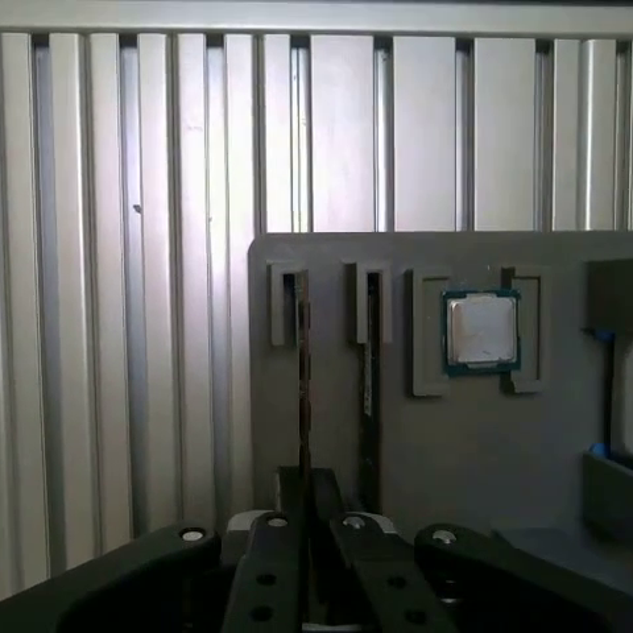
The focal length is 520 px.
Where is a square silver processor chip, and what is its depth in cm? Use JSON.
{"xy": [482, 319], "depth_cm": 23.3}
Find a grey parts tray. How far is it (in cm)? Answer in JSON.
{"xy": [482, 451], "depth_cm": 24.8}
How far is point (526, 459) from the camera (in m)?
0.250
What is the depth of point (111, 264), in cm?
24.2
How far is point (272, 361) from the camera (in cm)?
24.2
